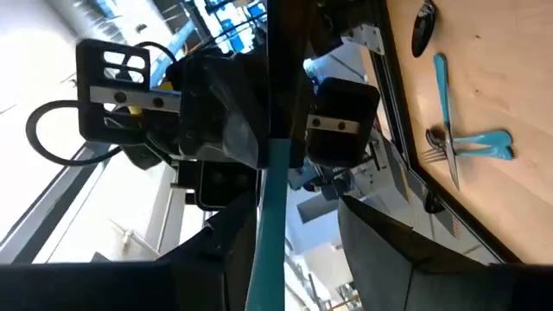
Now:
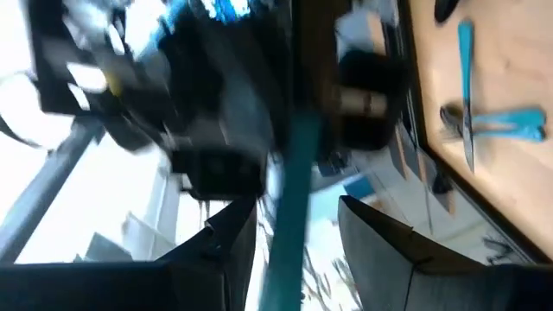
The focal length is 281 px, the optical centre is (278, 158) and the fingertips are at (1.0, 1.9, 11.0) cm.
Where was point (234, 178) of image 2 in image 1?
[232, 188]
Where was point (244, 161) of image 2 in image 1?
[239, 174]
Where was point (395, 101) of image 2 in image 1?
[364, 121]
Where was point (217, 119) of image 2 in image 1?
[221, 144]
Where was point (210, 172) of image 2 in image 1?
[211, 182]
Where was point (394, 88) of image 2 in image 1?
[364, 110]
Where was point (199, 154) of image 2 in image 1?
[203, 163]
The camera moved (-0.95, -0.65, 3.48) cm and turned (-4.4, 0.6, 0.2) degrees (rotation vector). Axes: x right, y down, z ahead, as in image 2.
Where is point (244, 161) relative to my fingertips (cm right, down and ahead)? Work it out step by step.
Match in image 1: (239, 174)
Lens distortion: small
Without the rotation = (239, 174) rotated by (4.4, -0.6, -0.2) degrees = (236, 153)
Shift in x = 236 - 244 = -8 px, too small to triangulate
Depth by eye: about 18.5 cm
Right of the camera = (x - centre x) * depth / focal length = (244 - 278) * 18.5 / 281 = -2.2 cm
Down from the camera = (y - centre y) * depth / focal length = (161 - 158) * 18.5 / 281 = 0.2 cm
From the fingertips = (right, down, depth) - fingertips = (-2.2, 0.2, 18.5) - (1.0, 1.9, 11.0) = (-3.2, -1.7, 7.5) cm
Is that point where the fingertips would close? no
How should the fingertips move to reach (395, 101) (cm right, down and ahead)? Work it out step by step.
Match in image 1: (364, 121)
Lens distortion: small
Without the rotation = (364, 121) rotated by (4.4, -0.6, -0.2) degrees = (362, 99)
Shift in x = 362 - 395 = -33 px
Pixels from centre = 362 - 278 = 84 px
Depth = (focal length * move right - pixels from centre * move ahead) / shift = (281 * (-0.95) - 84 * 3.48) / (-33) = (-266.95 - 292.32) / (-33) = -559.27 / (-33) = 16.9 cm
Right of the camera = (x - centre x) * depth / focal length = (395 - 278) * 16.9 / 281 = 7.0 cm
Down from the camera = (y - centre y) * depth / focal length = (101 - 158) * 16.9 / 281 = -3.4 cm
From the fingertips = (right, down, depth) - fingertips = (7.0, -3.4, 16.9) - (1.0, 1.9, 11.0) = (6.0, -5.3, 5.9) cm
Is that point where the fingertips would close? no
